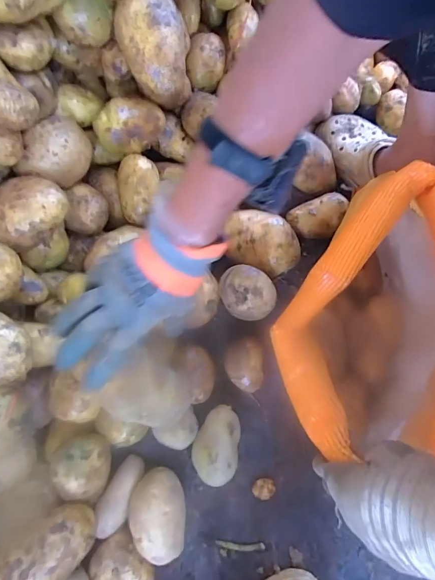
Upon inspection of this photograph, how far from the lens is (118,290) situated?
336mm

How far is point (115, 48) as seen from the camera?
0.476m

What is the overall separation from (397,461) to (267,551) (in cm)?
31.0

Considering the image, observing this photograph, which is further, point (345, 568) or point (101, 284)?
point (345, 568)

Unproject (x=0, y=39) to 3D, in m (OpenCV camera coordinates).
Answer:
(-0.226, -0.269, 0.397)

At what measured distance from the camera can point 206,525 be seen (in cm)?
48.6

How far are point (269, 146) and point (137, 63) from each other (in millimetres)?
282

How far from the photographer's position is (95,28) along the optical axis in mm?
446

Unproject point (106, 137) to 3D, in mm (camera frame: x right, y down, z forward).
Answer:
(-144, -209, 496)

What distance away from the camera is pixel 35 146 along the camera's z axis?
1.533 feet

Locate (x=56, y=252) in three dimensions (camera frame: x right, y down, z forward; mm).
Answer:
(-215, -54, 517)

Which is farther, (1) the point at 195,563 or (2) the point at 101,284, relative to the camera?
(1) the point at 195,563

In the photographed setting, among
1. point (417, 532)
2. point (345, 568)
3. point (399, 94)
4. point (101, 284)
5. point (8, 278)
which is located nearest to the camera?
point (417, 532)

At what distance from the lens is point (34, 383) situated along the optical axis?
19.75 inches

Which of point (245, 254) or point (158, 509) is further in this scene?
point (245, 254)

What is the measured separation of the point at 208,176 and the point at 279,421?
37.5 centimetres

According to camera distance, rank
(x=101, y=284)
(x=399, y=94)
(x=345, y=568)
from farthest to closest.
(x=399, y=94) → (x=345, y=568) → (x=101, y=284)

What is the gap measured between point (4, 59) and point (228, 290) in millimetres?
359

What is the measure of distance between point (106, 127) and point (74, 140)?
4.4cm

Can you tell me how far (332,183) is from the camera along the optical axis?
21.65 inches

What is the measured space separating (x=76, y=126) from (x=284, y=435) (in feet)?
1.671

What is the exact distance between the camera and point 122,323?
1.110 ft

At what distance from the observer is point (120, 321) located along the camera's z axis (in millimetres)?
339
